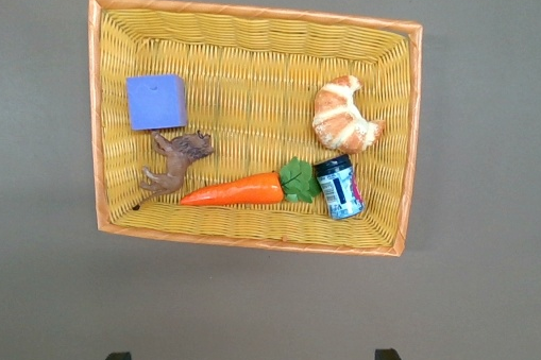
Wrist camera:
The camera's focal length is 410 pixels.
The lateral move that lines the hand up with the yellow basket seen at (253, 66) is 24 millimetres left.
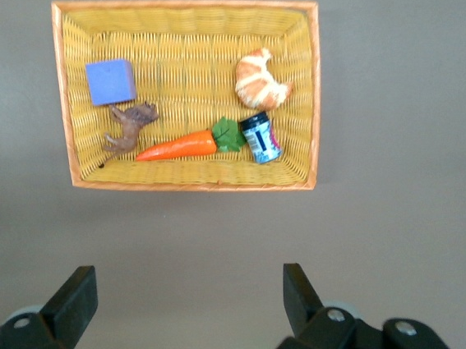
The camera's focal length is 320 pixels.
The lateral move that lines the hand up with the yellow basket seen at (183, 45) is 33 millimetres left.
